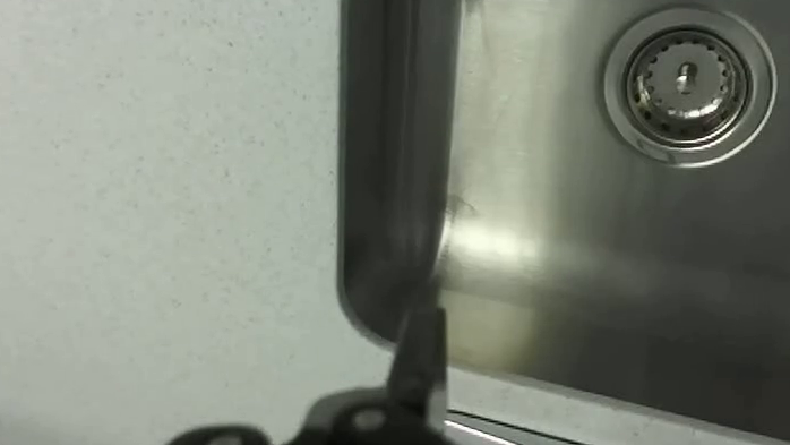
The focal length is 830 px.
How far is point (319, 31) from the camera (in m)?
0.45
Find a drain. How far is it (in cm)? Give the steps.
Location: (688, 66)
Edge pixels: (604, 86), (772, 86)
Span in pixels = 772 - 604 = 168 px
Actual span ≈ 11.4 cm
Distance from the camera = focal length * actual span / span in pixels = 830 * 11.4 / 168 = 56.3 cm
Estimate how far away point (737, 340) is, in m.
0.64
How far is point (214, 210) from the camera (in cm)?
52.9
